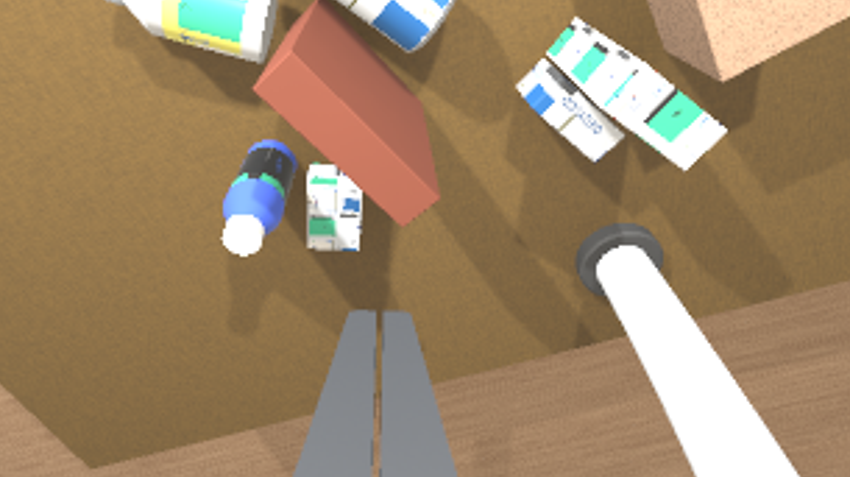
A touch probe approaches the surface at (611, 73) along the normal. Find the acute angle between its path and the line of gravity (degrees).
89

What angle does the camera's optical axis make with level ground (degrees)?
55

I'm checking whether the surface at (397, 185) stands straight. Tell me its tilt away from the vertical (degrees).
89

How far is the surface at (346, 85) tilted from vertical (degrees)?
1

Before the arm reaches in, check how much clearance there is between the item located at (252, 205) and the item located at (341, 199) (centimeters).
1.4

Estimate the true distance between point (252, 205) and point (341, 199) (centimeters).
11.0

